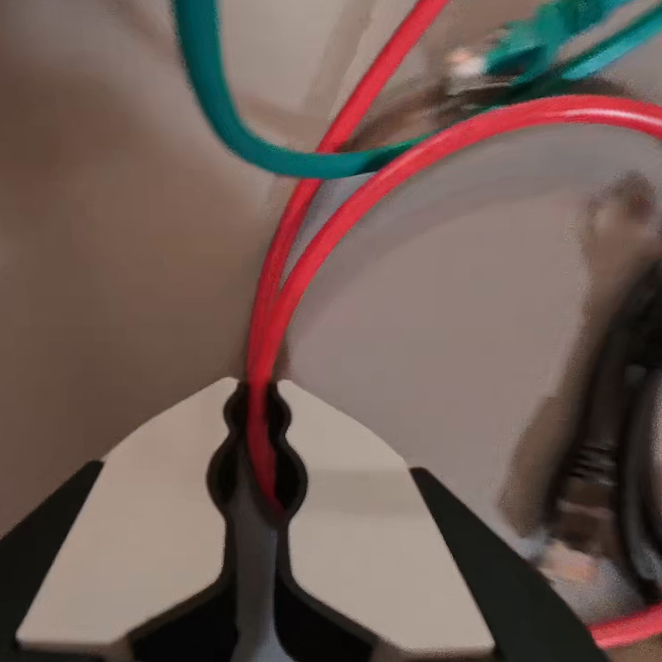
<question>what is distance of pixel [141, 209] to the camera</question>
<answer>I'd say 5.9 in.</answer>
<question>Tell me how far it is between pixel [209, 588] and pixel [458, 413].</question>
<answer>It comes to 4.1 in.</answer>
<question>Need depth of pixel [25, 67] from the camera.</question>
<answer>Maybe 5.9 in.</answer>
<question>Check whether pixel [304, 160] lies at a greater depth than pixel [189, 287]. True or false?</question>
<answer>false</answer>
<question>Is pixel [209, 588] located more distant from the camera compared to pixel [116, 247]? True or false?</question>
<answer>false</answer>
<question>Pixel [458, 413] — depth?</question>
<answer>6.0 in from the camera.</answer>
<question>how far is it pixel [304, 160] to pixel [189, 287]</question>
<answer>It's about 2.1 in.</answer>
